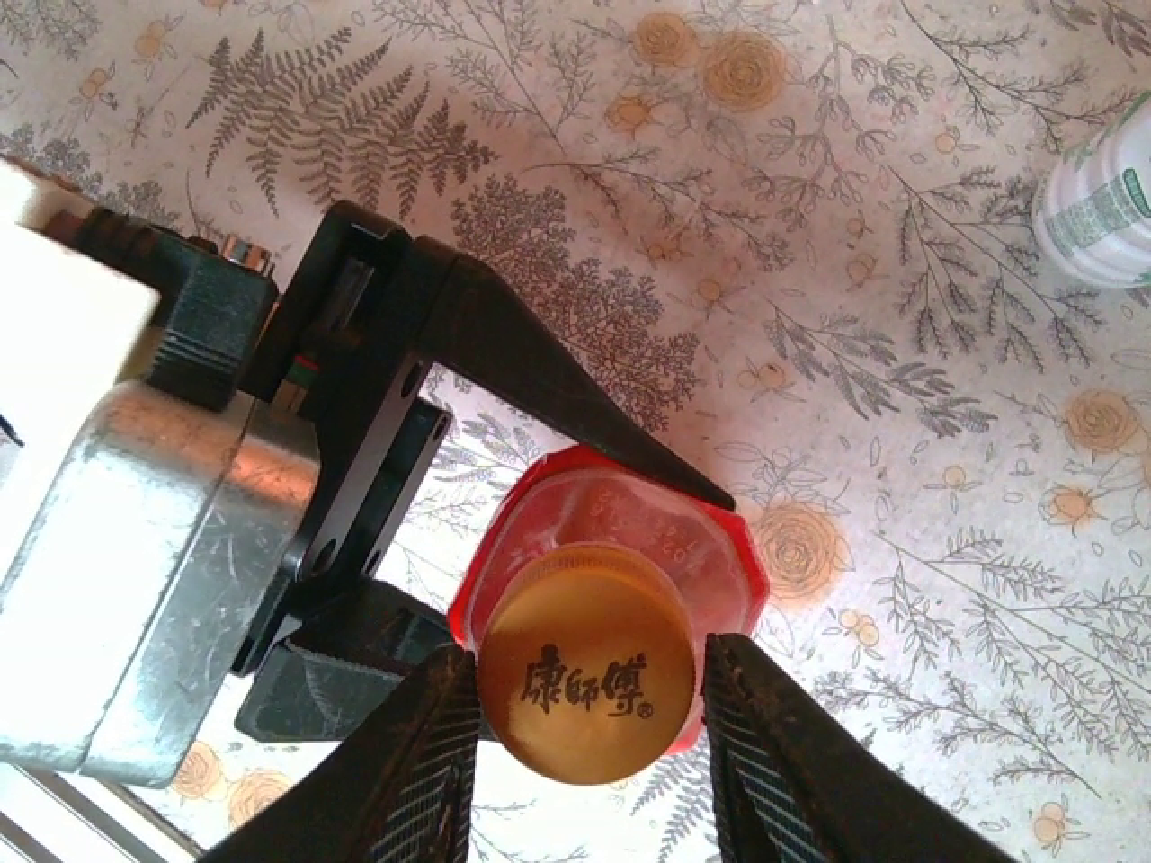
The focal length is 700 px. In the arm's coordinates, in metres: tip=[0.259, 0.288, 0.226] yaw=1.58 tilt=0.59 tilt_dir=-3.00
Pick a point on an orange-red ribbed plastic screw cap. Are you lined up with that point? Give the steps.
Orange-red ribbed plastic screw cap: at (585, 680)
Spot straight below the gripper: (592, 672)
Offset right in the image ≈ -0.001 m
Offset up in the image ≈ 0.000 m
Image right, in the arm's axes = (cos(yaw), sin(yaw)) = (cos(1.58), sin(1.58)) = (-0.009, 1.000)
Image up, in the arm's axes = (-sin(yaw), cos(yaw)) = (-1.000, -0.009)
Move = offset right × image right + offset up × image up = -0.001 × (-0.009, 1.000) + 0.000 × (-1.000, -0.009) = (0.000, -0.001) m
Target = tip + move = (0.259, 0.288) + (0.000, -0.001) = (0.259, 0.287) m
Distance to move = √(0.000² + (-0.001)²) = 0.001 m
Lined up (within 0.02 m)? 0.001 < 0.02, so yes
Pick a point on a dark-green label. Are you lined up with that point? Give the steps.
Dark-green label: at (1101, 198)
Spot straight below the gripper: (592, 672)
Offset right in the image ≈ 0.177 m
Offset up in the image ≈ 0.134 m
Image right, in the arm's axes = (cos(yaw), sin(yaw)) = (cos(1.58), sin(1.58)) = (-0.009, 1.000)
Image up, in the arm's axes = (-sin(yaw), cos(yaw)) = (-1.000, -0.009)
Move = offset right × image right + offset up × image up = 0.177 × (-0.009, 1.000) + 0.134 × (-1.000, -0.009) = (-0.136, 0.176) m
Target = tip + move = (0.259, 0.288) + (-0.136, 0.176) = (0.123, 0.464) m
Distance to move = √((-0.136)² + 0.176²) = 0.222 m
Lined up (within 0.02 m)? 0.222 ≥ 0.02, so no
